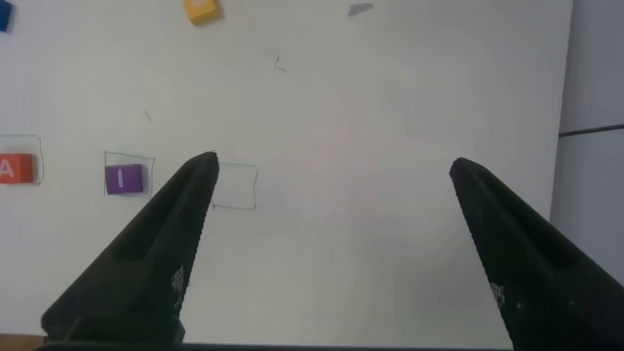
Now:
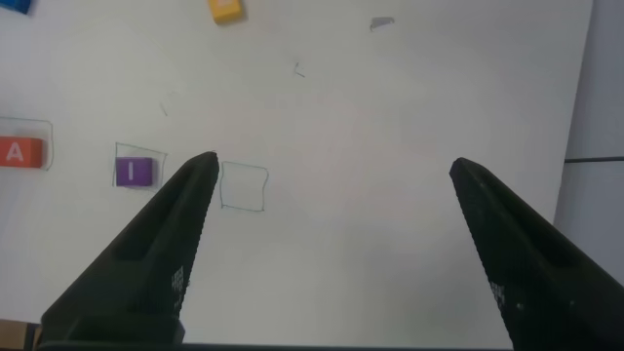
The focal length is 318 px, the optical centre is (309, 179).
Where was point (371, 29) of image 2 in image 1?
[350, 17]
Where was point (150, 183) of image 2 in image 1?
[141, 189]
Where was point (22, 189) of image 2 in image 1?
[16, 205]
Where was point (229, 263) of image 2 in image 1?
[226, 263]
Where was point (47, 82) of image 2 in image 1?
[31, 97]
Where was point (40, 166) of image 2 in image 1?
[31, 180]
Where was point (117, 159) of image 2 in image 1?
[106, 168]
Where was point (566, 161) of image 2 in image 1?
[561, 135]
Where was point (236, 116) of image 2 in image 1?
[221, 116]
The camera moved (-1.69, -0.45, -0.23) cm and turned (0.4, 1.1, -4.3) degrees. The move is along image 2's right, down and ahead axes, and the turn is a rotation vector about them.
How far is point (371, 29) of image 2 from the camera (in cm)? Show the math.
In image 1: (350, 17)
Lens distortion: small
With the camera's turn undone = (350, 17) rotated by (-0.4, -1.1, 4.3) degrees = (356, 23)
Parallax in x = 356 - 371 = -15 px
Pixels from centre = 356 - 309 = 47 px
Depth = (focal length * move right - pixels from centre * move ahead) / parallax = (318 * (-1.69) - 47 * (-0.23)) / (-15) = (-537.42 - (-10.81)) / (-15) = -526.61 / (-15) = 35.1 cm
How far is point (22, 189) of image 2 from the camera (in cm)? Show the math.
In image 1: (16, 205)
Lens distortion: small
With the camera's turn undone = (16, 205) rotated by (-0.4, -1.1, 4.3) degrees = (3, 185)
Parallax in x = 3 - 22 = -19 px
Pixels from centre = 3 - 309 = -306 px
Depth = (focal length * move right - pixels from centre * move ahead) / parallax = (318 * (-1.69) - (-306) * (-0.23)) / (-19) = (-537.42 - 70.38) / (-19) = -607.8 / (-19) = 32.0 cm
